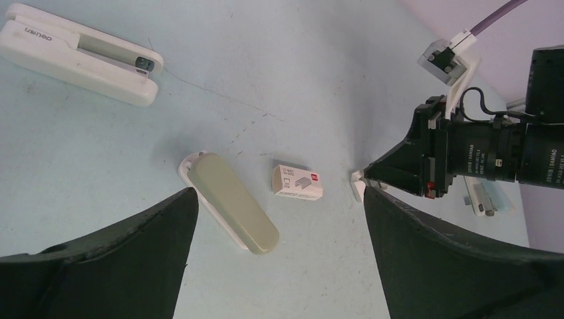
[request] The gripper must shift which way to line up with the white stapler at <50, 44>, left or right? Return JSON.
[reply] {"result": "left"}
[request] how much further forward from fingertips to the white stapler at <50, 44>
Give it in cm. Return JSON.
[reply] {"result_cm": 11.5}
